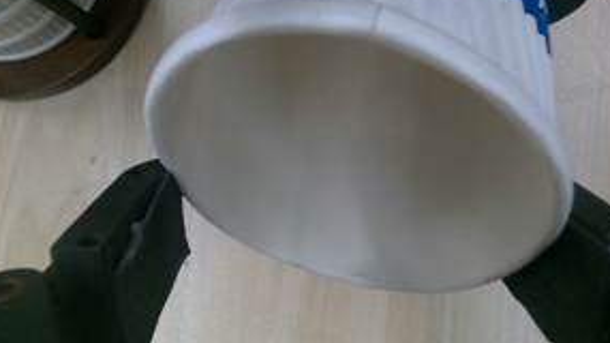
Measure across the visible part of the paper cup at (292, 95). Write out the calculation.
Physical size: about 5.5 cm
Edge pixels: (148, 95), (553, 95)
Apparent size = 553 - 148 = 405 px
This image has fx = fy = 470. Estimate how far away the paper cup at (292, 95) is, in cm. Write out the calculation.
Depth = focal length * physical size / apparent size = 470 * 5.5 / 405 = 6.4 cm
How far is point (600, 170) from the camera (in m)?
0.187
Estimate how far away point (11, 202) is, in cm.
19.0
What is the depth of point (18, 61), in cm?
18.1
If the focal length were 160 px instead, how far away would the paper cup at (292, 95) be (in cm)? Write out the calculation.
Depth = focal length * physical size / apparent size = 160 * 5.5 / 405 = 2.2 cm
